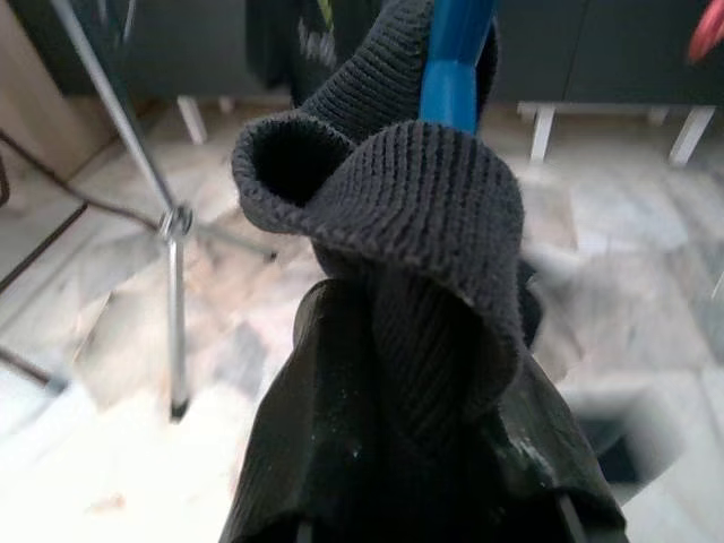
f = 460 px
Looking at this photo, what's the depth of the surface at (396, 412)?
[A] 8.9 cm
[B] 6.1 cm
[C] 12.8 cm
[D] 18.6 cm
[B]

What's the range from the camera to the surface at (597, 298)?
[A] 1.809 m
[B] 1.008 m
[B]

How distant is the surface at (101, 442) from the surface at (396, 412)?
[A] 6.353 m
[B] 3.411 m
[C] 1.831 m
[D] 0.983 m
[D]

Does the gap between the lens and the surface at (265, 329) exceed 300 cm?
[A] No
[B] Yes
[A]

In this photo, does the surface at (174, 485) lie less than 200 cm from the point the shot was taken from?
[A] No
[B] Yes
[B]

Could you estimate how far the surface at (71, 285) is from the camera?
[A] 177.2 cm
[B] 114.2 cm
[B]

